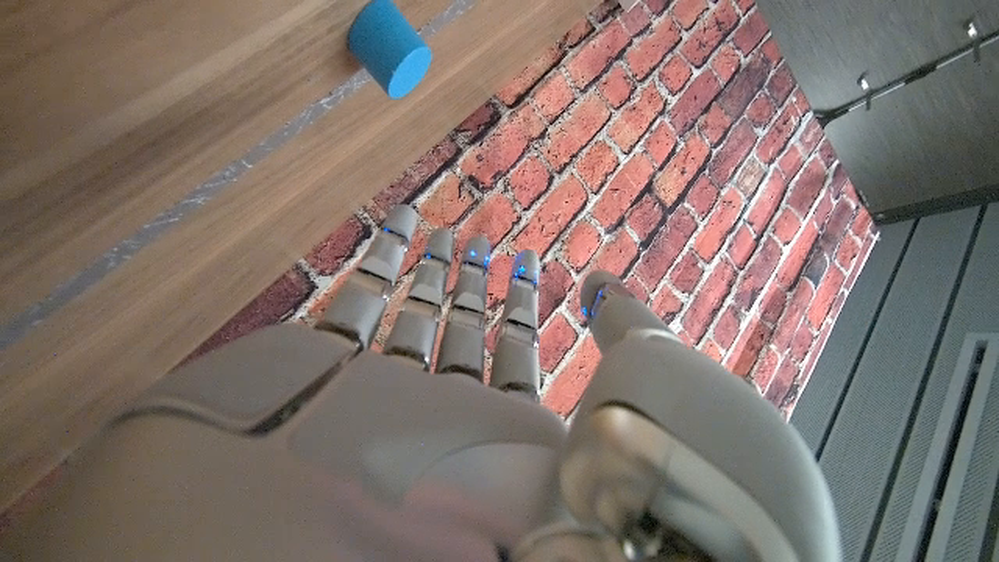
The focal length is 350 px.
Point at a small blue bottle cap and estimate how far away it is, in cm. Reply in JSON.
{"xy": [387, 46], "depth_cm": 20.8}
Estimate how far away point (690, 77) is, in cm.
74.6
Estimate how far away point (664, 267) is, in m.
0.65
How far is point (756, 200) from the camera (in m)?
0.77
